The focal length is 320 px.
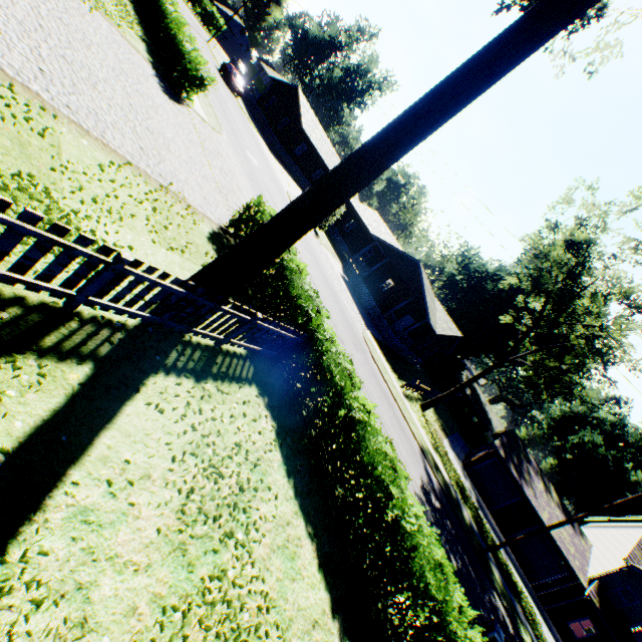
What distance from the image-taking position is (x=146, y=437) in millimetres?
4633

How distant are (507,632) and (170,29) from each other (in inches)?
1342

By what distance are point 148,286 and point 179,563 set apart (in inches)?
152

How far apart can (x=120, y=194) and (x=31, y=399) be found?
17.9 ft

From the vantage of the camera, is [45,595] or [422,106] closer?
[45,595]

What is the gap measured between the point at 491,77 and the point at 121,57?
14.3m

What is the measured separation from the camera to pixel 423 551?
6543 millimetres

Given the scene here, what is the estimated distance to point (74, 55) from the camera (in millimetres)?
9164

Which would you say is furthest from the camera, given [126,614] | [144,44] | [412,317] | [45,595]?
[412,317]

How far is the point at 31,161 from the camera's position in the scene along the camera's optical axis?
564cm

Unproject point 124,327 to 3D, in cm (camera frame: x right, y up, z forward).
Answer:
(-329, -11, 538)

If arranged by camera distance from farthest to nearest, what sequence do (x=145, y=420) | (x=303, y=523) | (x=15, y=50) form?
(x=15, y=50)
(x=303, y=523)
(x=145, y=420)

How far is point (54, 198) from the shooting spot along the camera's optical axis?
5629 mm

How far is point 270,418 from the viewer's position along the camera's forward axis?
753 centimetres

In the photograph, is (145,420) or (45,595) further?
(145,420)

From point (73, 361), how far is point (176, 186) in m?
7.64

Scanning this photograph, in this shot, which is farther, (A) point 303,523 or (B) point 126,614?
(A) point 303,523

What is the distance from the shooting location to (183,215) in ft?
30.5

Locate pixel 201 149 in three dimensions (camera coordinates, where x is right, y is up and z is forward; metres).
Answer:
(-5.41, 7.72, 14.48)

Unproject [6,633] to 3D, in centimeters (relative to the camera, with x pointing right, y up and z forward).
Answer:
(-258, -256, 263)

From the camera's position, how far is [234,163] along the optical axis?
1836 cm

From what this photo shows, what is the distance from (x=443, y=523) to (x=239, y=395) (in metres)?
13.2

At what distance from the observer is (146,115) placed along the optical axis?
11.3m
